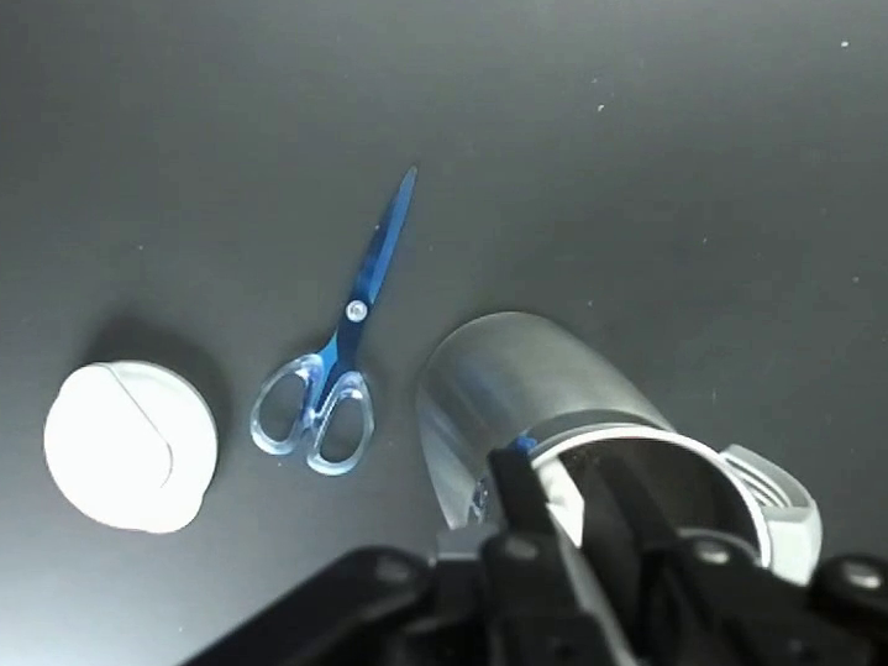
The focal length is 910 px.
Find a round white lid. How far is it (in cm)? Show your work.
Position in the image: (130, 423)
Opposite edges: (45, 447), (216, 447)
Size in the image = 216 - 45 = 171 px
True size ≈ 8.8 cm
Depth = focal length · true size / size in the image = 910 · 8.8 / 171 = 46.8 cm
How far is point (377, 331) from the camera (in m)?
0.470
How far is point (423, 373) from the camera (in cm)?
47.4
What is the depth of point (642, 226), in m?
0.461
